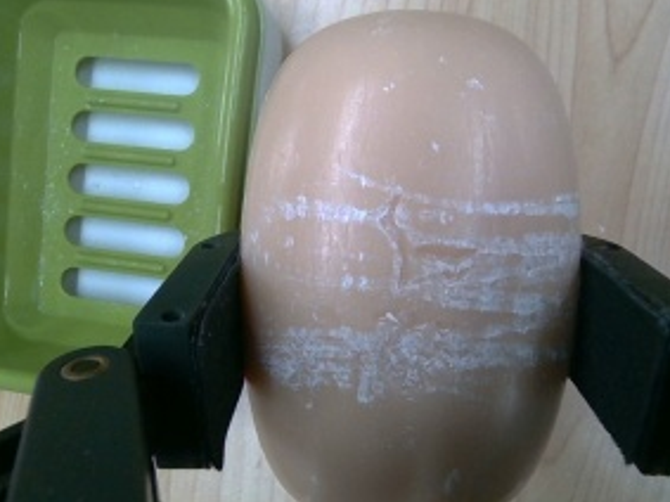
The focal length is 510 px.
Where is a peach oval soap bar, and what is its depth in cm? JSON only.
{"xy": [406, 155], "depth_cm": 7.4}
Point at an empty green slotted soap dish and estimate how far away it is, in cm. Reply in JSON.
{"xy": [86, 155], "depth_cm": 16.0}
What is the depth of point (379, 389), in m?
0.08
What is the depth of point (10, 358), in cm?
15.4
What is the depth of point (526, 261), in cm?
7.7
